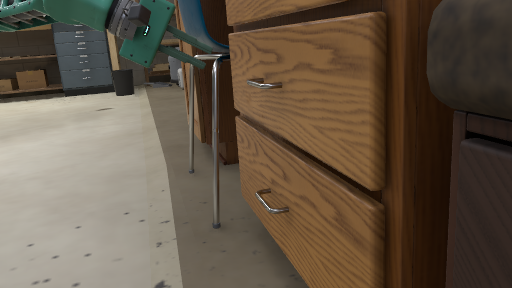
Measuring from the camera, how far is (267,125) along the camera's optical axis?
0.736 meters

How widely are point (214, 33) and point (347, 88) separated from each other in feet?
3.911

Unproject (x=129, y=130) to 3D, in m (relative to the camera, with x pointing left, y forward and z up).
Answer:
(0.788, 2.583, 0.084)

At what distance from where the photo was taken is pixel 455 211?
333 millimetres

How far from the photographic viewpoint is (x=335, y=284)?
53.5cm

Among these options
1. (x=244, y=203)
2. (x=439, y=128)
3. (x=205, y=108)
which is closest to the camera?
(x=439, y=128)

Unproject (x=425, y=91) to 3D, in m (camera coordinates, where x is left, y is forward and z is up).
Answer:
(-0.155, 0.380, 0.048)

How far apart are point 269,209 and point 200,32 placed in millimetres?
610

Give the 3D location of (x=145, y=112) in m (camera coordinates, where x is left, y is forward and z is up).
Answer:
(0.856, 3.210, 0.244)

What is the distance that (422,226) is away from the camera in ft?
1.357

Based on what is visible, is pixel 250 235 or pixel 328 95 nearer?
pixel 328 95

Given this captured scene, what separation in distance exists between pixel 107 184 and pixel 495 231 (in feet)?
4.884

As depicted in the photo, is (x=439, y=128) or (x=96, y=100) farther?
(x=96, y=100)

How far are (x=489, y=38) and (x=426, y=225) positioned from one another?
0.731 ft

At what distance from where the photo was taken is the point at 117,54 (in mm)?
5323

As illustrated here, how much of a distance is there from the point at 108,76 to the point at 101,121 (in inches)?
79.91

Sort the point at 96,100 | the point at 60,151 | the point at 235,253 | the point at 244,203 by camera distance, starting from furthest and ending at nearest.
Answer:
1. the point at 96,100
2. the point at 60,151
3. the point at 244,203
4. the point at 235,253

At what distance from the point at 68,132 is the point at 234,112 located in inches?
59.84

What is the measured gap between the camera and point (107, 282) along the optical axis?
2.996 ft

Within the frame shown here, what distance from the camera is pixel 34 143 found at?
2403 millimetres

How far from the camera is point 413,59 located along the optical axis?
37.0 cm

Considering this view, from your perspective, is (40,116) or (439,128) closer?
(439,128)

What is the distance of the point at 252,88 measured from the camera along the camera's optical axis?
0.801 meters
